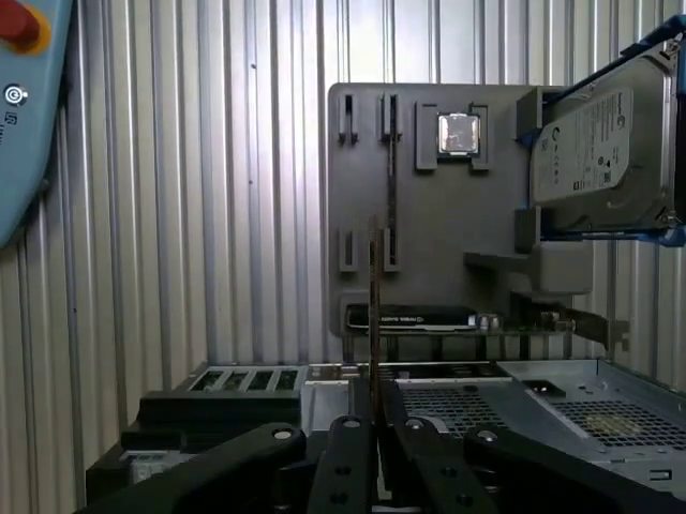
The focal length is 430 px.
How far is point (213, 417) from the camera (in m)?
0.23
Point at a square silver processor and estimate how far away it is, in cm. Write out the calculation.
Location: (458, 129)
Endpoints: (458, 114), (458, 155)
Span in the image = 155 - 114 = 41 px
Actual span ≈ 3.4 cm
Distance = focal length * actual span / span in the image = 430 * 3.4 / 41 = 35.7 cm
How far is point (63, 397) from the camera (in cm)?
36.3
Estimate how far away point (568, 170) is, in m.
0.30
